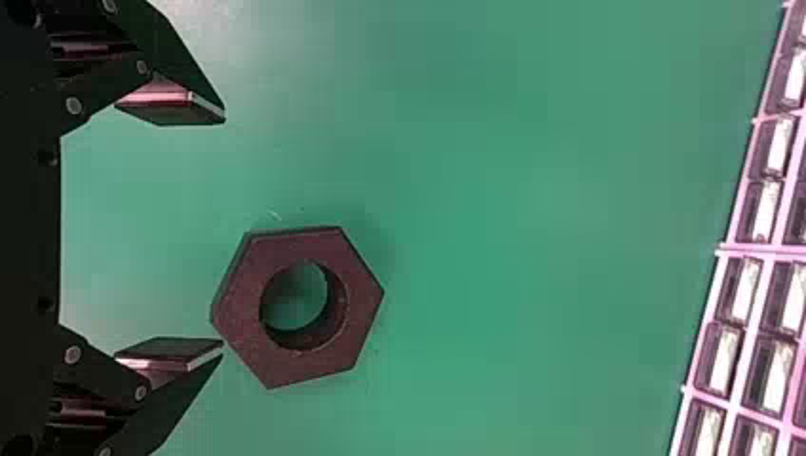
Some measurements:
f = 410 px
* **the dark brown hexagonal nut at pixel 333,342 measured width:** 3.3 in
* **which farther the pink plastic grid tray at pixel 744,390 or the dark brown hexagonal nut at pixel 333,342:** the pink plastic grid tray
